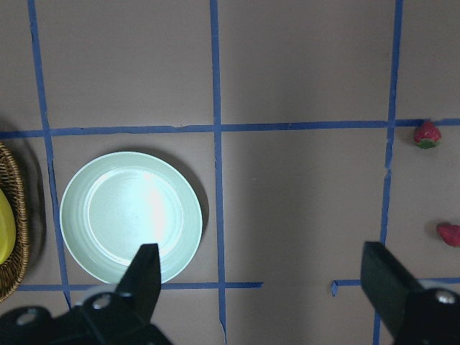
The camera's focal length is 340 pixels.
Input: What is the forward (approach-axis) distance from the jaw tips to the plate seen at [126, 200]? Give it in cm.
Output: 30.9 cm.
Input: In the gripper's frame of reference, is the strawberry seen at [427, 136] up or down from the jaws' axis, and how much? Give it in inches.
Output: Up: 1.0 in.
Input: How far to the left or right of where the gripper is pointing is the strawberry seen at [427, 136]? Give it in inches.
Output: Right: 9.1 in.
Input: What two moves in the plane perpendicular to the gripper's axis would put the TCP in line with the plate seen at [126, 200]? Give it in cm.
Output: Left: 17.4 cm / down: 6.9 cm.
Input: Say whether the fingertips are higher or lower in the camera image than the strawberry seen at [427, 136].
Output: Lower.
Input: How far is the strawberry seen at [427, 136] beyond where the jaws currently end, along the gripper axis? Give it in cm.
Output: 29.3 cm.
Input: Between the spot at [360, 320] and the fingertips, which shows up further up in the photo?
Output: The fingertips.
